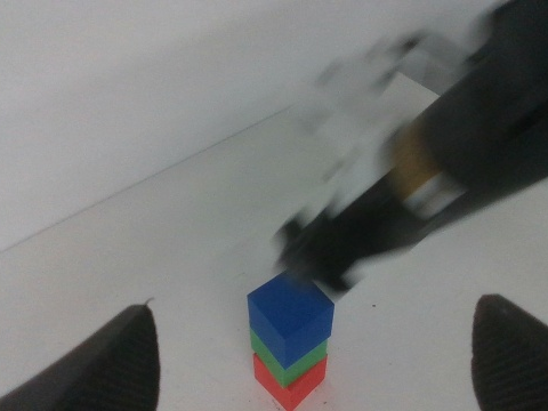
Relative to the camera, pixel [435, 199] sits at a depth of 22.1 cm.
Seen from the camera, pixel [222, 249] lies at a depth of 63.0 cm.
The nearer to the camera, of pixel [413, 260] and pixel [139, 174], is pixel [413, 260].
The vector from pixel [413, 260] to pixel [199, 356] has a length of 26.5 cm.
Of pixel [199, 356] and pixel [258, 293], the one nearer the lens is pixel [258, 293].
